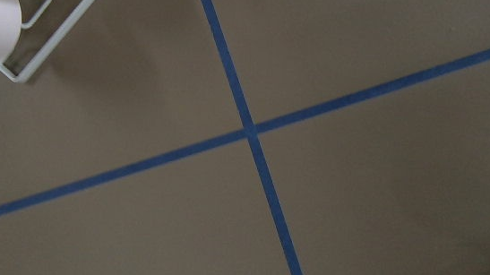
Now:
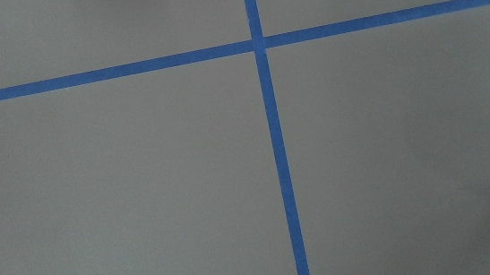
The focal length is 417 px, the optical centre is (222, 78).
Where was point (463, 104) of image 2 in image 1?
[448, 165]
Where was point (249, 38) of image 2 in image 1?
[241, 126]
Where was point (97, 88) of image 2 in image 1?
[112, 187]
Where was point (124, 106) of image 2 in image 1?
[138, 201]
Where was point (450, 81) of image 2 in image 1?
[431, 146]
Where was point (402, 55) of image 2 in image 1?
[383, 127]
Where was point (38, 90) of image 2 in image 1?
[61, 195]
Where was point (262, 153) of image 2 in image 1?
[267, 232]
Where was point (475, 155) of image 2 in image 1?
[468, 213]
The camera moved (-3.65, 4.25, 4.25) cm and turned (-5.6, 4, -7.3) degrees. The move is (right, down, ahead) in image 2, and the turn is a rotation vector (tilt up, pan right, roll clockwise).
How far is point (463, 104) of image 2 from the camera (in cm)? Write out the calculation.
In image 1: (448, 165)
Lens distortion: small
Corrected for the turn = (448, 165) rotated by (5.6, -4, 7.3) degrees = (399, 146)
Shift in x = 399 - 463 = -64 px
Pixels from centre = 399 - 222 = 177 px
Depth = (focal length * move right - pixels from centre * move ahead) / shift = (417 * (-3.65) - 177 * 4.25) / (-64) = (-1522.05 - 752.25) / (-64) = -2274.3 / (-64) = 35.5 cm
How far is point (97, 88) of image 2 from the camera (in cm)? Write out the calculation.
In image 1: (112, 187)
Lens distortion: small
Corrected for the turn = (112, 187) rotated by (5.6, -4, 7.3) degrees = (72, 130)
Shift in y = 130 - 88 = 42 px
Pixels from centre = 130 - 78 = 52 px
Depth = (focal length * move down - pixels from centre * move ahead) / shift = (417 * 4.25 - 52 * 4.25) / 42 = (1772.25 - 221) / 42 = 1551.25 / 42 = 36.9 cm
